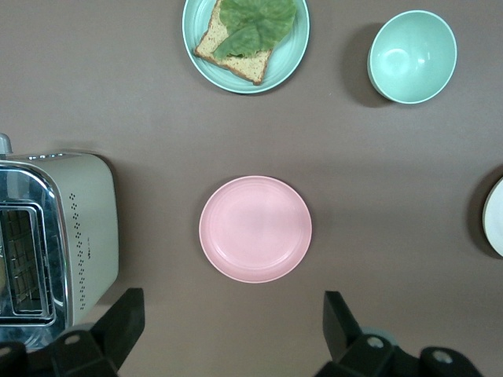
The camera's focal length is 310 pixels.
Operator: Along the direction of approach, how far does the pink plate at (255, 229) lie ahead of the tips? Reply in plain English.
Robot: Moving straight along its axis, the tool tip reaches the level of the pink plate at (255, 229) after 39.0 cm.
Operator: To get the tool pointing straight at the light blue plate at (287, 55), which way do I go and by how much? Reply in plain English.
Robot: In the wrist camera view, aligning the jaws with the light blue plate at (287, 55) takes a move of 6.4 cm to the right and 25.6 cm up.
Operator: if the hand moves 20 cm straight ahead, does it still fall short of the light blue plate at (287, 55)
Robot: yep
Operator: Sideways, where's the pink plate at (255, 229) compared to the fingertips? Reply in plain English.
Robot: Lining my fingers up with the pink plate at (255, 229) takes a sideways move of 1.3 cm to the right.
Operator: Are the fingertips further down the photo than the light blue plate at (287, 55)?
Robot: Yep.
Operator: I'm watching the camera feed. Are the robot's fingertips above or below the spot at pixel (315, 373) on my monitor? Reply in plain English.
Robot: In the image, the robot's fingertips are above the spot at pixel (315, 373).
